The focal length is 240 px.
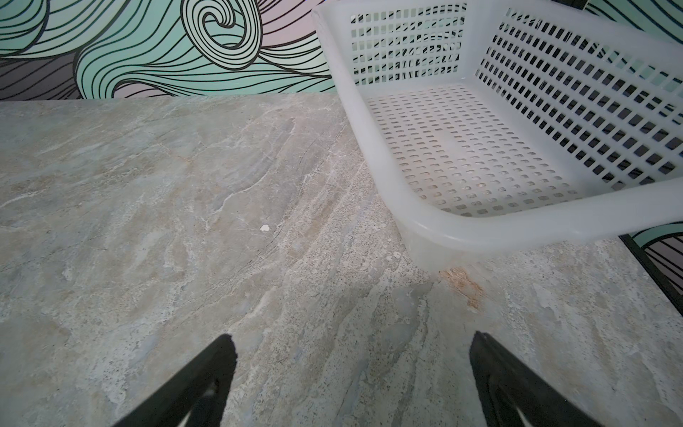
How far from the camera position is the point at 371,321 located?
17.2cm

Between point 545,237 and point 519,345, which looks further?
point 519,345

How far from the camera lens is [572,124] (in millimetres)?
238

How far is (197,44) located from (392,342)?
453mm

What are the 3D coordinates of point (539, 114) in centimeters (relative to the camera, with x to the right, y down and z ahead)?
(21.6, -10.0, 26.6)

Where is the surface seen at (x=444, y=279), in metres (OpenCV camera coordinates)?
(0.078, 0.050, 0.190)

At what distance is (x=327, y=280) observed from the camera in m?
0.191

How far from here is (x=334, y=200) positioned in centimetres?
24.5

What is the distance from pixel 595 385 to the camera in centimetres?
14.7

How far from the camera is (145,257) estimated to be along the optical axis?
0.669 ft

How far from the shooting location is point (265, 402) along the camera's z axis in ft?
0.470

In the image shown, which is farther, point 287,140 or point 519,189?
point 287,140

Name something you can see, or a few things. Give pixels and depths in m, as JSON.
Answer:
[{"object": "white basket", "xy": [518, 228], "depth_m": 0.097}]

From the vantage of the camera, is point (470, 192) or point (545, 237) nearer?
point (545, 237)

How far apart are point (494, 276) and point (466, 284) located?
2.5 centimetres

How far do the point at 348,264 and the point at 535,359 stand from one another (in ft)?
0.452

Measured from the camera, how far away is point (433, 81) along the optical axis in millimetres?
357

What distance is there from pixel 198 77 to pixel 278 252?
34.6cm
